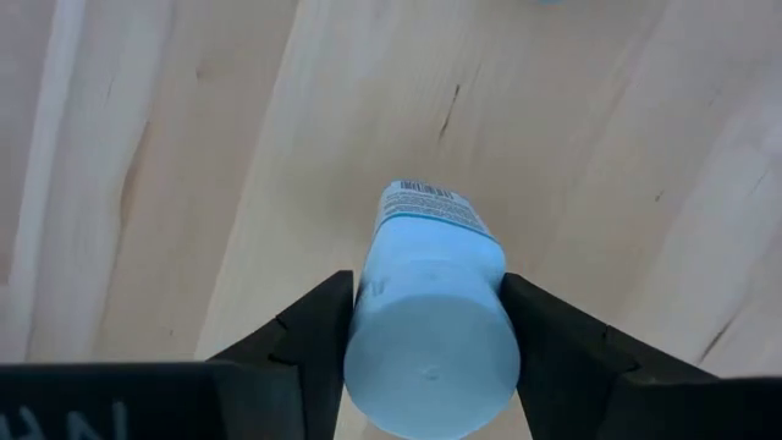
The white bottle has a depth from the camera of 86 mm.
